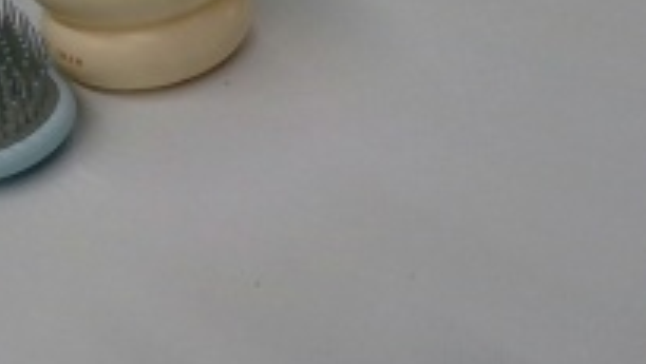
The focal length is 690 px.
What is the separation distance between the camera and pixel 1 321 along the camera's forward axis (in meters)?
0.218

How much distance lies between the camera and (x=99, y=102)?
312 mm

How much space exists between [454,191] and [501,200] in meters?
0.017

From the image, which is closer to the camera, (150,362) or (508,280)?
(150,362)

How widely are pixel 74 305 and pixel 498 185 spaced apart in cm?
15.8

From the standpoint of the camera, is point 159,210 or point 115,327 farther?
point 159,210

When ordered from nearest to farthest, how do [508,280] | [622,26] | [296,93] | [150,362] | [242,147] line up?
[150,362], [508,280], [242,147], [296,93], [622,26]

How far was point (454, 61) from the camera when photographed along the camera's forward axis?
1.066 ft

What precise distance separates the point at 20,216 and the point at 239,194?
0.086 metres

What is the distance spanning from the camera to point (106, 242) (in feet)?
0.802

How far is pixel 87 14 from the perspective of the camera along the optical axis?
0.934 ft

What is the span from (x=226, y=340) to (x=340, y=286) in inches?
1.64

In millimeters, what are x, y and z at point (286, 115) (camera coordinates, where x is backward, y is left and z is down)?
(-300, 17, -28)

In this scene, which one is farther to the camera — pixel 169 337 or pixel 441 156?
pixel 441 156

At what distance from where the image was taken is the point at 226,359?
0.675ft

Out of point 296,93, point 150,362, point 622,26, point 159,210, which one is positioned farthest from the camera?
point 622,26

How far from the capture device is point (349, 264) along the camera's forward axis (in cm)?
23.4

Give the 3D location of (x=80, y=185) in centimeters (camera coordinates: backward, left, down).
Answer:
(-26.9, 9.8, 0.1)

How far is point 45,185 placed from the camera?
0.270 metres

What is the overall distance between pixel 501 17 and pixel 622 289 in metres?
0.174

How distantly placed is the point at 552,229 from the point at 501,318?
0.146 ft

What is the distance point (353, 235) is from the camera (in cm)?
24.4

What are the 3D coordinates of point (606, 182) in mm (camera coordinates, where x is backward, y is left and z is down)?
(-261, -101, 0)
